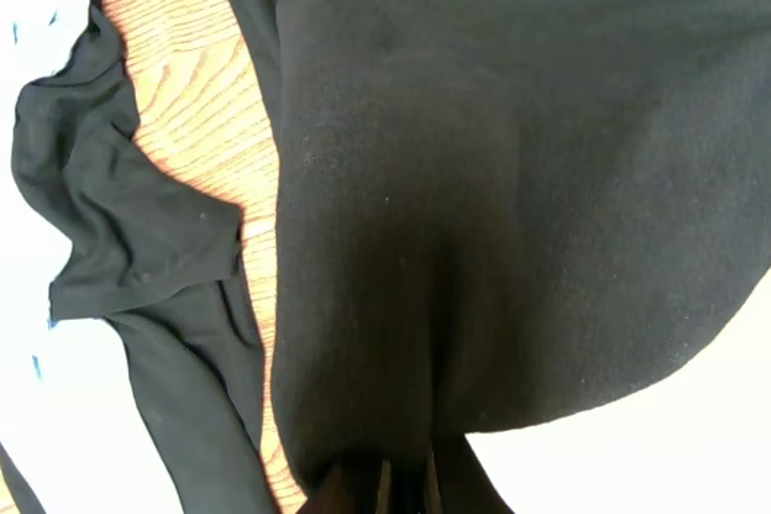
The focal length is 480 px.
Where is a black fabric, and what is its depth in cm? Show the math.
Position in the image: (151, 278)
Endpoints: (27, 87), (260, 431)
Span in the image = √((260 − 27)² + (431 − 87)²) = 415 px
Real span ≈ 28.3 cm
Distance = focal length × real span ÷ span in the image = 480 × 28.3 ÷ 415 = 32.7 cm
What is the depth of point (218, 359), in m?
0.350
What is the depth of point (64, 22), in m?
0.306
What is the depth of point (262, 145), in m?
0.330
